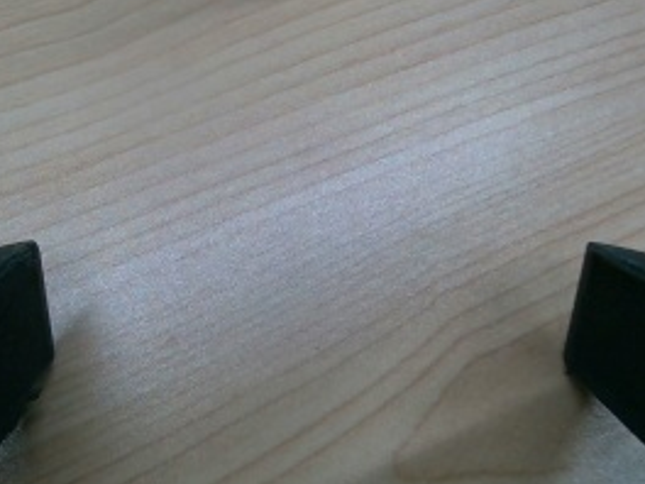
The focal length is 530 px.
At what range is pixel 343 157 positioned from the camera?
0.387ft

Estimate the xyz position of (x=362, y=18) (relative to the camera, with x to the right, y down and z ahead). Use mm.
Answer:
(10, -57, 137)

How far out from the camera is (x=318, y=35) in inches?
5.22

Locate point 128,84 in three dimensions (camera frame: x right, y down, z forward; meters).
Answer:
(-0.046, -0.037, 0.120)

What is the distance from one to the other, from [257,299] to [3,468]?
5.2 centimetres

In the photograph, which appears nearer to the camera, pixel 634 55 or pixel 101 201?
pixel 101 201

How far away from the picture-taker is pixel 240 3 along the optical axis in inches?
5.30

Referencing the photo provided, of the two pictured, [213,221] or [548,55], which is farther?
[548,55]

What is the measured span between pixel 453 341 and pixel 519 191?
0.038 metres

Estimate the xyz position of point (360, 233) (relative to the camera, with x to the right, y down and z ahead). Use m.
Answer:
(0.007, -0.002, 0.111)

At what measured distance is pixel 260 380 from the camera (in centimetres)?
9.6

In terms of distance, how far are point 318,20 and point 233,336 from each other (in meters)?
0.084

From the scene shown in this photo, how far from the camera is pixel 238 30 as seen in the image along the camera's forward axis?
0.428 feet

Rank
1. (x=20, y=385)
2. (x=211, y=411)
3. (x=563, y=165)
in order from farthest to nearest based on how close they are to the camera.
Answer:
(x=563, y=165), (x=211, y=411), (x=20, y=385)

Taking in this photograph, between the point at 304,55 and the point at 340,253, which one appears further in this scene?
the point at 304,55

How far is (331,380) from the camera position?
0.319ft

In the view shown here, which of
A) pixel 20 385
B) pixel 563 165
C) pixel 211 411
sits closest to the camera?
pixel 20 385

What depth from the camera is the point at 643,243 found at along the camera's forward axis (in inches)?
4.63

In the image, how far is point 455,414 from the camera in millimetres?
98

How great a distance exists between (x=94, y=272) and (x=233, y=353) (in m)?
0.032

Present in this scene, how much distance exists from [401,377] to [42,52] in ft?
0.364

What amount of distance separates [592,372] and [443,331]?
0.024 metres

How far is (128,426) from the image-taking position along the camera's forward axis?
0.293 feet
